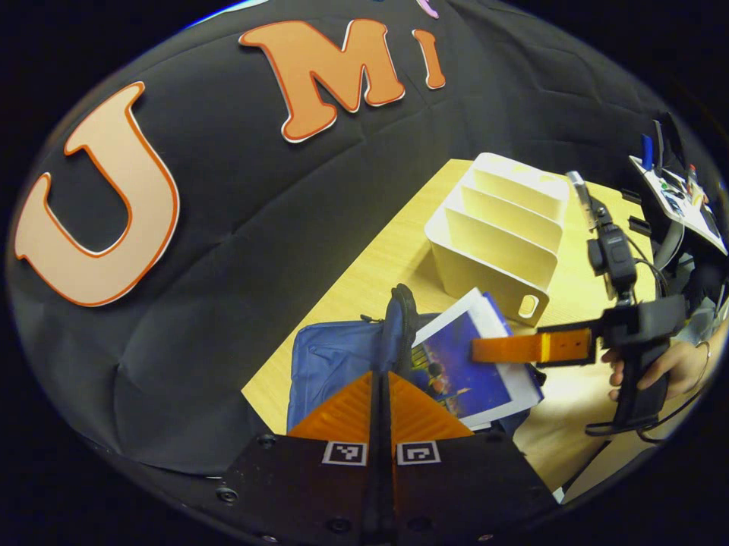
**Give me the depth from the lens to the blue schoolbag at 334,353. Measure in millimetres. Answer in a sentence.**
The blue schoolbag at 334,353 appears at a camera distance of 392 millimetres.

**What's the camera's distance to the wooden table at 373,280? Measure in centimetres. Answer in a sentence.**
Seen from the camera, the wooden table at 373,280 lies at a depth of 60.2 centimetres.

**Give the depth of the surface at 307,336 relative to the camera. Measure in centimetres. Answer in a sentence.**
The surface at 307,336 has a depth from the camera of 42.7 centimetres.

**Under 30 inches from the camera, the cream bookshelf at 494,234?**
yes

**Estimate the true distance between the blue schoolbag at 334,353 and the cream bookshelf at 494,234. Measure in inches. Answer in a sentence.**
A string stretched from the blue schoolbag at 334,353 to the cream bookshelf at 494,234 would measure 14.6 inches.

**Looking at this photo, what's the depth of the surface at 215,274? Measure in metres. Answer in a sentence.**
The z-distance from the camera to the surface at 215,274 is 0.336 metres.

